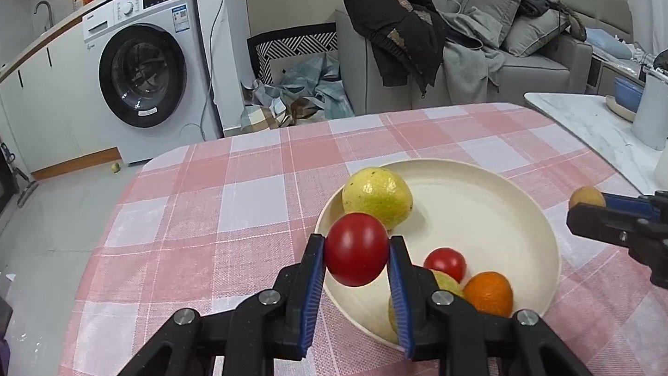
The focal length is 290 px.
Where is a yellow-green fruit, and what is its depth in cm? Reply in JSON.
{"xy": [376, 196], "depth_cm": 20.9}
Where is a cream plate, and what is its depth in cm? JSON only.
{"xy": [503, 212], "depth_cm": 24.1}
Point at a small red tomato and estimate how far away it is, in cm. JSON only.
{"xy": [445, 263], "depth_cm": 17.5}
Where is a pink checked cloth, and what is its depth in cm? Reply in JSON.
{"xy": [202, 231], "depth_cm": 24.3}
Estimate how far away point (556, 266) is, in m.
0.17
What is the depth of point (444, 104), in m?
1.12
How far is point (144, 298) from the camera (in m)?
0.17
